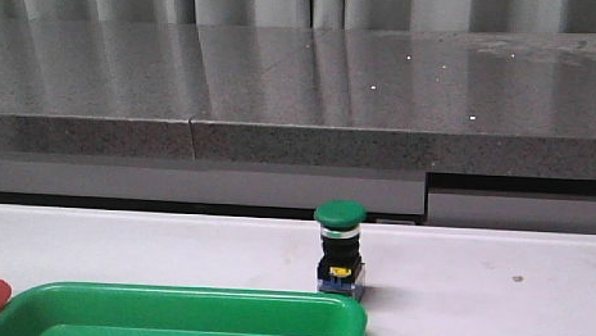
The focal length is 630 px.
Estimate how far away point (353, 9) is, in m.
1.12
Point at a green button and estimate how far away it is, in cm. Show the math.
Location: (336, 214)
Opposite edges: (315, 215), (365, 215)
Size in the image = 365 - 315 = 50 px
Physical size ~ 3.6 cm
Depth = focal length * physical size / size in the image = 630 * 3.6 / 50 = 45.4 cm
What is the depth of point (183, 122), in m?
0.59
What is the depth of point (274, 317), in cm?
44.2
